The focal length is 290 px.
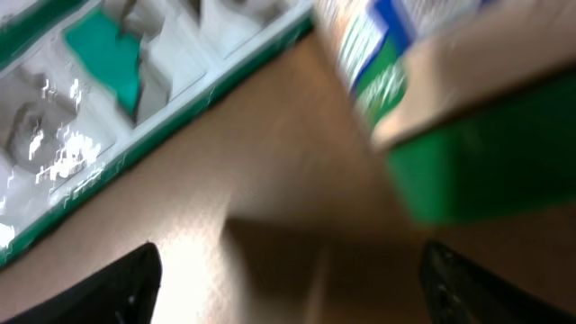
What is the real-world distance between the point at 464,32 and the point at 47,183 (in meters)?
0.154

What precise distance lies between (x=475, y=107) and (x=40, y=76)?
15.8 cm

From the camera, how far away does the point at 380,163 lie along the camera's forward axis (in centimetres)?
12.0

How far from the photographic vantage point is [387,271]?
115mm

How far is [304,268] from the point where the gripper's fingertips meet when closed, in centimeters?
2.7

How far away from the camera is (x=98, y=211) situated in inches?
5.14

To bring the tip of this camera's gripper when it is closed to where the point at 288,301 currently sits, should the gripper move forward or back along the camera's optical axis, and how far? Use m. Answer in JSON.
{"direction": "forward", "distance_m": 0.023}

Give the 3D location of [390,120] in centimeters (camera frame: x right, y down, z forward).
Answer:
(2.7, -1.1, 7.6)

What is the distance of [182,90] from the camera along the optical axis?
120 millimetres

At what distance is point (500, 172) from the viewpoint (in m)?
0.062

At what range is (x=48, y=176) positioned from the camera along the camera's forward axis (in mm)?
120

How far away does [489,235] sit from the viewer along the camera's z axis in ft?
0.370

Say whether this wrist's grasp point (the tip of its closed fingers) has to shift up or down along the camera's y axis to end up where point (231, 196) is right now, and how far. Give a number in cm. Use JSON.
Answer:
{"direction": "up", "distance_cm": 1.9}

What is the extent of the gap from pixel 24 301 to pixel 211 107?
0.122 metres

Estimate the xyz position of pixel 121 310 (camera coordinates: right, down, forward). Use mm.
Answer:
(-40, 36, 70)

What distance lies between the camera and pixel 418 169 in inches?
2.96

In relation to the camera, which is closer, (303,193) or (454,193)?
(454,193)

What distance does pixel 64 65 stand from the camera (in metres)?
0.122

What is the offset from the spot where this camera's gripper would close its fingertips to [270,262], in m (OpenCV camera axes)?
(-0.006, 0.007, 0.026)

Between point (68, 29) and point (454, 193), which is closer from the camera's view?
point (454, 193)

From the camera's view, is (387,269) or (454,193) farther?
(387,269)

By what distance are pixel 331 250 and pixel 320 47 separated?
87 millimetres

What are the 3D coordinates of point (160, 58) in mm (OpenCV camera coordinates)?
(-52, -42, 120)

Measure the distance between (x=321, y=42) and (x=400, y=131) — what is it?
0.070 meters

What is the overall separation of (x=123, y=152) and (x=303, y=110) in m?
0.078
